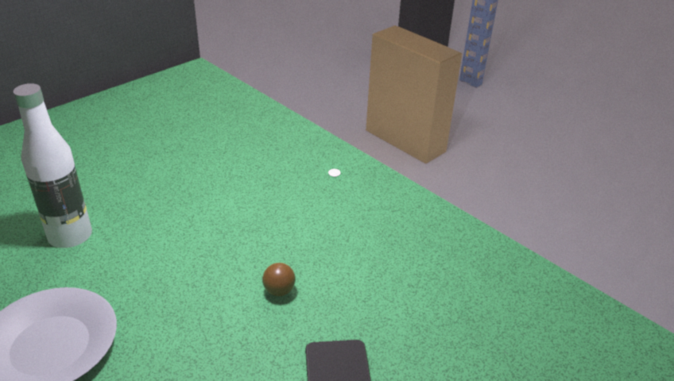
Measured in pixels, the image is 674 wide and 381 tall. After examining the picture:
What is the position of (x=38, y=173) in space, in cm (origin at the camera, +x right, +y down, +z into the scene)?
(-37.7, -2.2, 80.2)

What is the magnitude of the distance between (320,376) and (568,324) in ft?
1.063

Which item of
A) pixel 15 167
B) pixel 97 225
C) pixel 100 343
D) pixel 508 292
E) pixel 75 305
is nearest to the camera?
pixel 100 343

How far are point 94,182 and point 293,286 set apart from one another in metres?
0.400

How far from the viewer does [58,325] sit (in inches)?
30.19

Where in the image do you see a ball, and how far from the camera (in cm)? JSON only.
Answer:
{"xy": [278, 279], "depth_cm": 79.4}

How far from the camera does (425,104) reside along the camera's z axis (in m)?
2.421

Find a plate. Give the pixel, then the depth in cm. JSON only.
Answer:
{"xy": [55, 335], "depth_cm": 75.4}

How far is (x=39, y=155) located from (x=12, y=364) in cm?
25.2

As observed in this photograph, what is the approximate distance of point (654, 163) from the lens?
2.614 meters

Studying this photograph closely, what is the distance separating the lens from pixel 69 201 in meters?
0.842

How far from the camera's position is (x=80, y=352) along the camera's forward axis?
735mm

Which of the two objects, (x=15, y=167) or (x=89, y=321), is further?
(x=15, y=167)

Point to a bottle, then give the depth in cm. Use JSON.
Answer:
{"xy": [51, 173], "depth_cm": 80.6}

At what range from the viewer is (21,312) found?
2.524ft

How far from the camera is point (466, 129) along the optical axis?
2.780m

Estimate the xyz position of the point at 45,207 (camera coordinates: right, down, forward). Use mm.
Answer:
(-384, 23, 836)

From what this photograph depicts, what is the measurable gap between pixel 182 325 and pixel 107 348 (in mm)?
91

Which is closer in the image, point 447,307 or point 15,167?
point 447,307

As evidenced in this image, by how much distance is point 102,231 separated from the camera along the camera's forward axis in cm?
91.0
